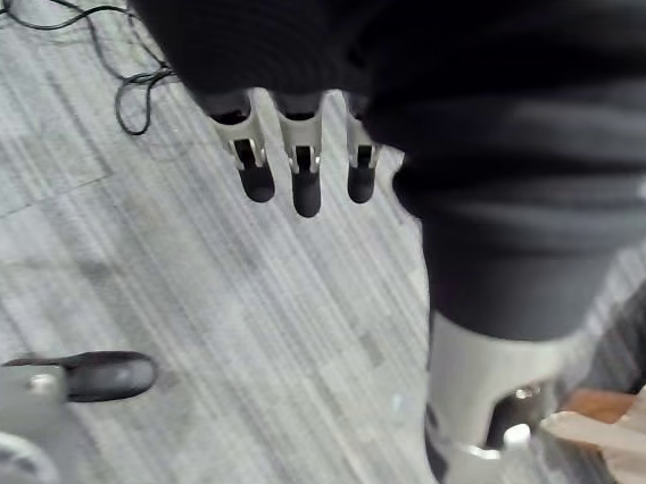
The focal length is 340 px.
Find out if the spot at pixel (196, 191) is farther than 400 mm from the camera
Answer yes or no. yes
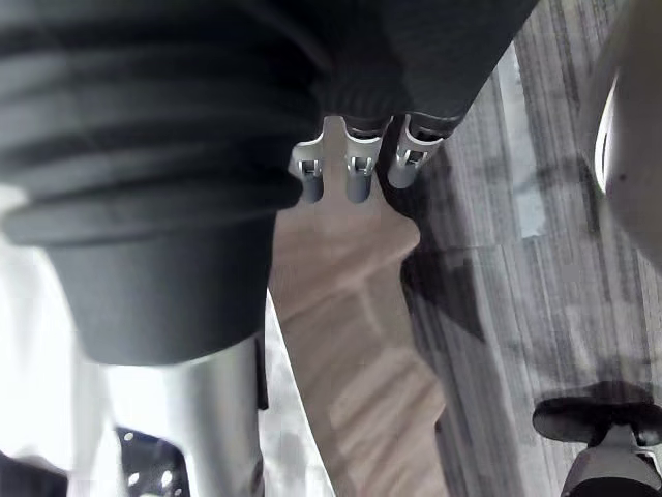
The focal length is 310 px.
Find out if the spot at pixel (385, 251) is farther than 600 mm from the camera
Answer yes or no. no
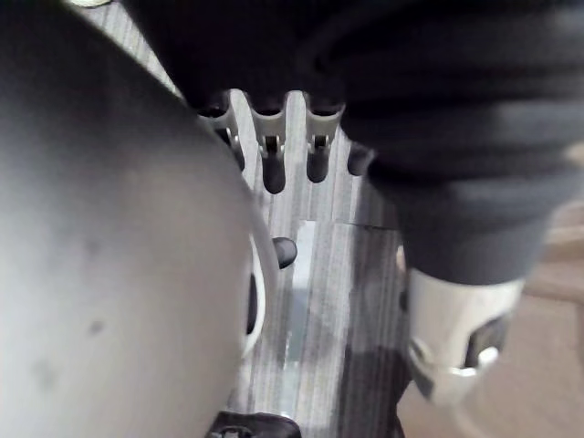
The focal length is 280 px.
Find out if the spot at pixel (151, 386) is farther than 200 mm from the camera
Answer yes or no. no
